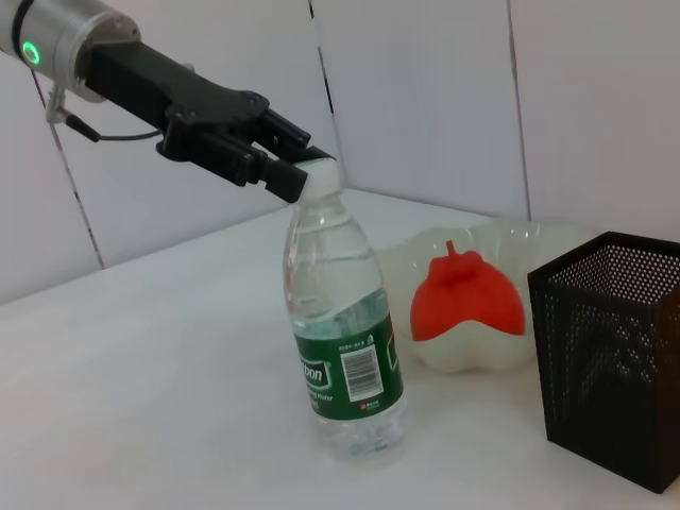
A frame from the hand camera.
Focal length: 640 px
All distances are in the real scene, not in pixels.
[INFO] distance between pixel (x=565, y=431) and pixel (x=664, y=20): 0.35m
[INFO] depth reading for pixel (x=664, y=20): 0.52m
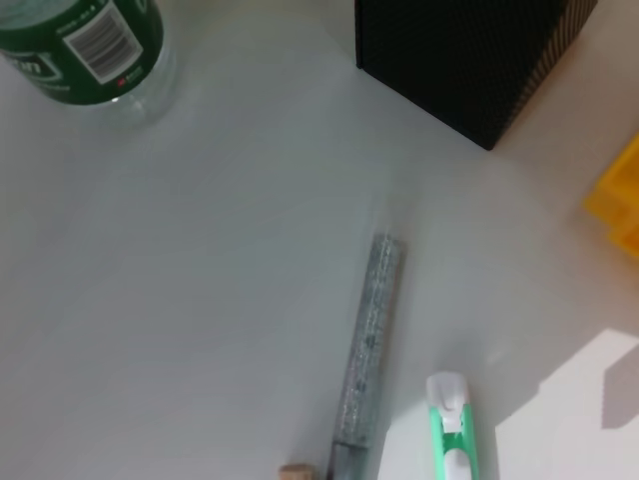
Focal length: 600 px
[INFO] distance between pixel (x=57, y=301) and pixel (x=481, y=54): 0.19m
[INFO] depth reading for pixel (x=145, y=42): 0.23m
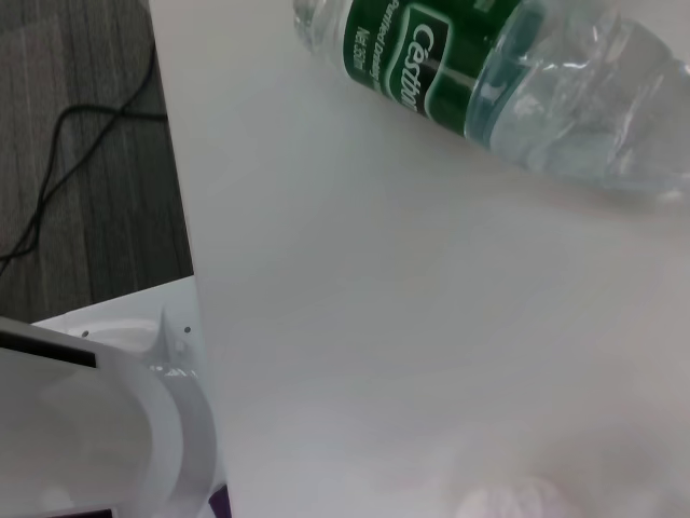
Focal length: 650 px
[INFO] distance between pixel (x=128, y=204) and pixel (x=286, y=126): 0.87m
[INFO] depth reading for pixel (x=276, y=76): 0.29m
